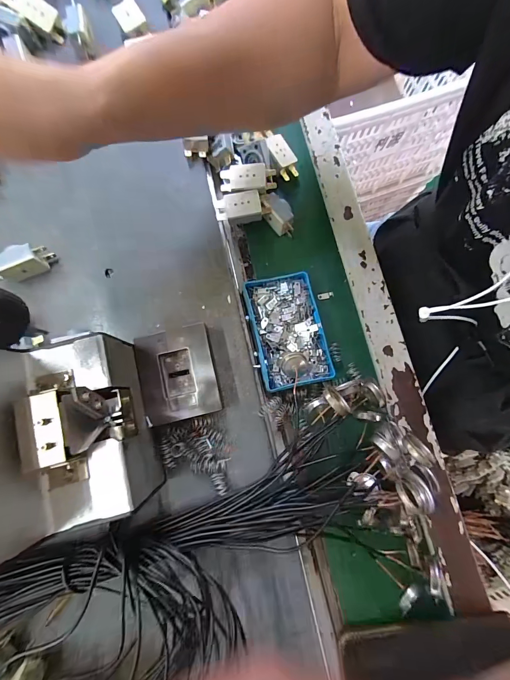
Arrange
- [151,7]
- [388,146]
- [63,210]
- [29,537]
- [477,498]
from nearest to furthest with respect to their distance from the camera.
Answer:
[29,537] < [63,210] < [151,7] < [388,146] < [477,498]

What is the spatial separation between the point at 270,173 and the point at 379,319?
0.649 feet

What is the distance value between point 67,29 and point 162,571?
0.533 m

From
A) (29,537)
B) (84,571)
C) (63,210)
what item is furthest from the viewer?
(63,210)

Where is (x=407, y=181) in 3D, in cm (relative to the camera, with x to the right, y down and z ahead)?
(41.3, -42.9, 85.0)

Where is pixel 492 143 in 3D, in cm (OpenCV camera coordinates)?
(17.4, -14.4, 23.1)

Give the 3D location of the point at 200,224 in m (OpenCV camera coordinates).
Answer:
(-0.059, -0.125, 0.339)

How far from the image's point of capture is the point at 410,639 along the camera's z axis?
0.893ft

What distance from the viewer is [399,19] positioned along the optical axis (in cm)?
22.5

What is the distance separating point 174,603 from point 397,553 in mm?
179

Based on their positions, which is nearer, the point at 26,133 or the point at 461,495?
the point at 26,133

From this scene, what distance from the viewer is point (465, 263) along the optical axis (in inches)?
11.20

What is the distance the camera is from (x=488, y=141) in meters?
0.234

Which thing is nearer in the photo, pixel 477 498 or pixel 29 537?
pixel 29 537

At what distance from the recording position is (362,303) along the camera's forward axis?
348 millimetres

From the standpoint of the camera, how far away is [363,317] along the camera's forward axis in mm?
344

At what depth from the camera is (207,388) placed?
27.6cm

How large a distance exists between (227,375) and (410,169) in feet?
2.673

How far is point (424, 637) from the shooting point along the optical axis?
27.3 centimetres

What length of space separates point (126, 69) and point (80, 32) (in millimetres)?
254

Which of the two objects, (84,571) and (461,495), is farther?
(461,495)

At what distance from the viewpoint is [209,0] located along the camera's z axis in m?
0.365
